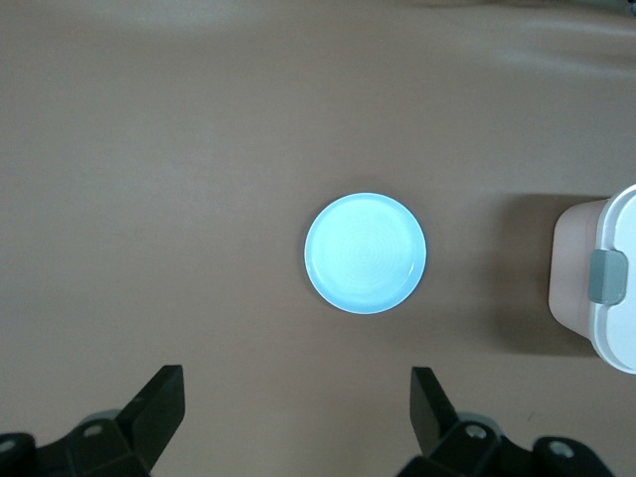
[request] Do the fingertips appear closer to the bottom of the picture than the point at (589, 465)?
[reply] no
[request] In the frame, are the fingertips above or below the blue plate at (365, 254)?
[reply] below
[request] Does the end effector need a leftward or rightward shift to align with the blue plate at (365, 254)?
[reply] right
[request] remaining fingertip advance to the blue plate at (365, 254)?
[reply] ~44.2 centimetres
